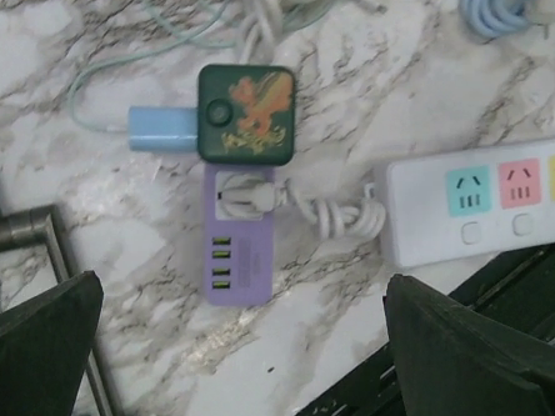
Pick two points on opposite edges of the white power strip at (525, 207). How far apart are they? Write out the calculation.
Physical size ≈ 7.7 cm
Edge pixels: (515, 144), (531, 245)
Size in the image = √((531 - 515)² + (245 - 144)²) = 102 px
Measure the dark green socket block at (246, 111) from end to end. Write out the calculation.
Physical size ≈ 5.5 cm
Edge pixels: (245, 163), (247, 66)
Size in the image = √((247 - 245)² + (163 - 66)²) = 97 px
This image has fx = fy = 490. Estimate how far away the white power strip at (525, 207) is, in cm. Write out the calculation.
Depth = focal length × physical size / size in the image = 490 × 7.7 / 102 = 37.0 cm
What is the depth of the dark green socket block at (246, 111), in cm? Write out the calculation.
Depth = focal length × physical size / size in the image = 490 × 5.5 / 97 = 27.8 cm
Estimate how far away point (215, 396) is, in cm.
38.7
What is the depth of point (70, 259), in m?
0.347
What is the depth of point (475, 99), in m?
0.388
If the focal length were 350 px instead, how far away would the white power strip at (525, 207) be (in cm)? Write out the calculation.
Depth = focal length × physical size / size in the image = 350 × 7.7 / 102 = 26.4 cm
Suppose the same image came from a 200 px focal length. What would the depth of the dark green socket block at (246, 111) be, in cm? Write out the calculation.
Depth = focal length × physical size / size in the image = 200 × 5.5 / 97 = 11.3 cm
